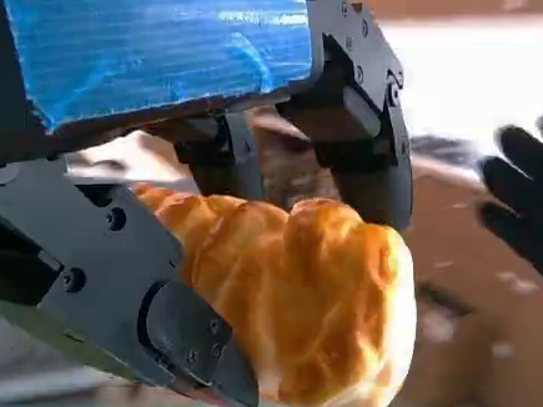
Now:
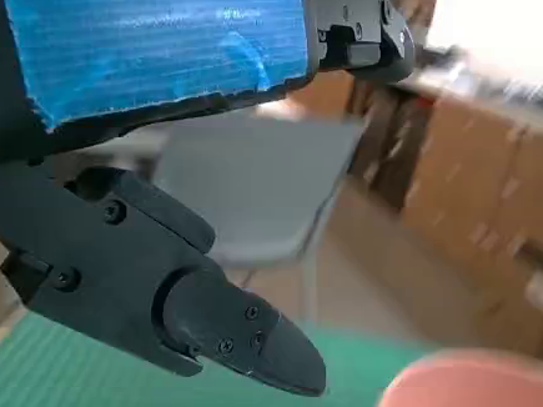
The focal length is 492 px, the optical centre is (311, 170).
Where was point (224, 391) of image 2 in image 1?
out of view
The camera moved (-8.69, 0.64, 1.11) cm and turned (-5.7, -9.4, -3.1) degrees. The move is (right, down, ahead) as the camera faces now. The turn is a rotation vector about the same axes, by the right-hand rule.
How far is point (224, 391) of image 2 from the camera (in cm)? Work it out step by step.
Same point in image 1: out of view, so can't triangulate
Estimated depth ≈ 36.0 cm
